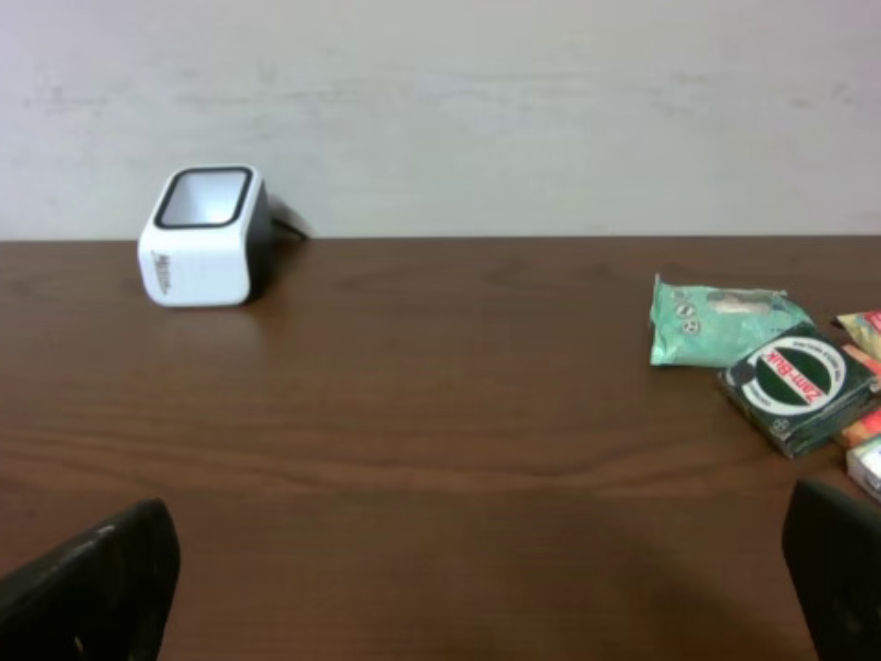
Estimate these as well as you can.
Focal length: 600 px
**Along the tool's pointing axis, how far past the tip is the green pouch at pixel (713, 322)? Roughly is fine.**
Depth-wise, along the approach, the green pouch at pixel (713, 322) lies in front of the fingers by 30 cm.

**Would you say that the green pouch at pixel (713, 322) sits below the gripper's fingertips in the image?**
No.

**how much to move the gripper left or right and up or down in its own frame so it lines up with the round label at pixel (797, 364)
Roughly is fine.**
The sideways and vertical offset from the gripper's axis to the round label at pixel (797, 364) is 20 cm to the right and 10 cm down.

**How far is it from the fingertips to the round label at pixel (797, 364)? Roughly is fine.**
The round label at pixel (797, 364) is located 33 cm from the end effector's fingertips.

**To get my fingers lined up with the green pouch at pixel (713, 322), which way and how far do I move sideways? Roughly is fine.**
Measured left/right from the fingertips, the green pouch at pixel (713, 322) sits 17 cm to the right.

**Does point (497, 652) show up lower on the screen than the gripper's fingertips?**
Yes.

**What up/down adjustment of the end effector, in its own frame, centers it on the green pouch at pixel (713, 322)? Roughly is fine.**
The up/down offset of the green pouch at pixel (713, 322) from the tool axis, in the tool frame, is 10 cm down.

